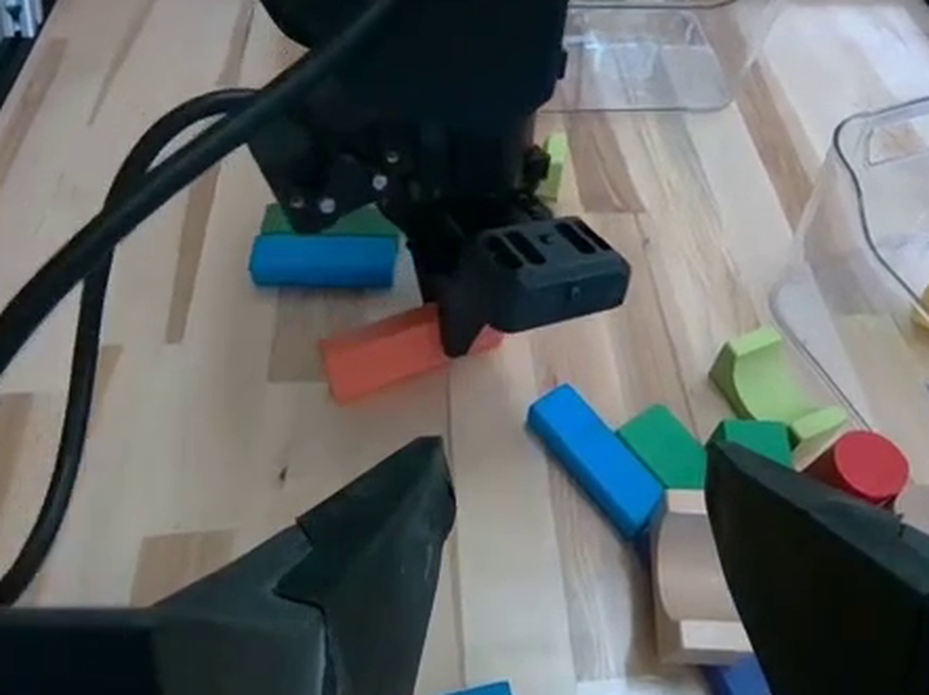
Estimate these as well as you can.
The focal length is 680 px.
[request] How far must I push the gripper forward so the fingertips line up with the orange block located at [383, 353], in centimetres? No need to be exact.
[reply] 21 centimetres from the fingertips.
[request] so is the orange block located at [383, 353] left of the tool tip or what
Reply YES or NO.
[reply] YES
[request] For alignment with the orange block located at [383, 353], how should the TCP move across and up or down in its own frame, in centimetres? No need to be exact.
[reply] The gripper should go 8 centimetres left and 6 centimetres down.
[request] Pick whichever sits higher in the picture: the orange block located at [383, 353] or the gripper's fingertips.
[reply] In the picture, the orange block located at [383, 353] appears higher than the gripper's fingertips.
